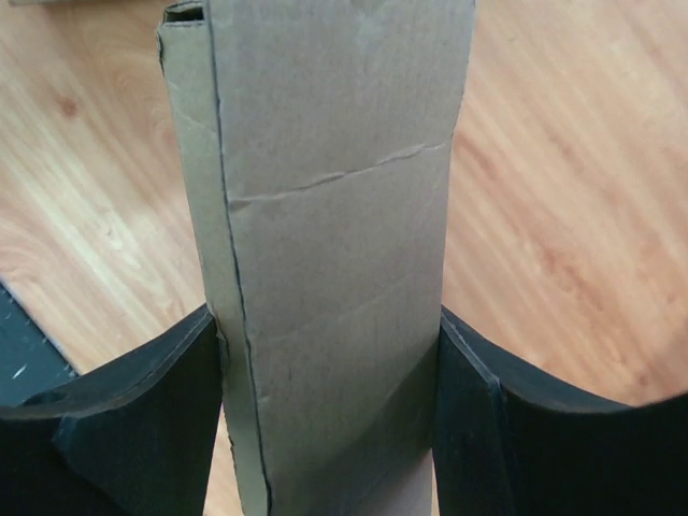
nearer of point 25,83 and point 168,339: point 168,339
point 9,143 depth value (centimetres): 32.8
camera range to point 339,248 (centimetres): 10.4
distance from camera to point 582,219 (centimetres): 43.6
